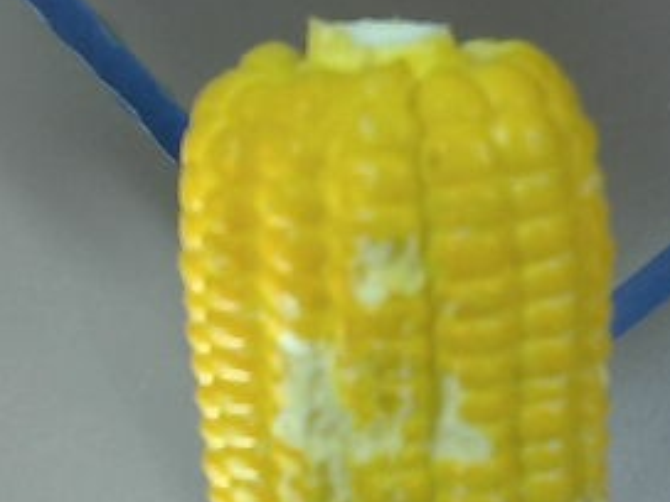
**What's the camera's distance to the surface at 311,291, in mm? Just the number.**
130

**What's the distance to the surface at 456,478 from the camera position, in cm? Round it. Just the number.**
14

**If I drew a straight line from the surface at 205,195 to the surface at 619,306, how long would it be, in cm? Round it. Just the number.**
16

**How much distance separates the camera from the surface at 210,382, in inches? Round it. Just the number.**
6

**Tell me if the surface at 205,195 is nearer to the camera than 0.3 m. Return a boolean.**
True

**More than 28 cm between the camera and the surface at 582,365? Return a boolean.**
False

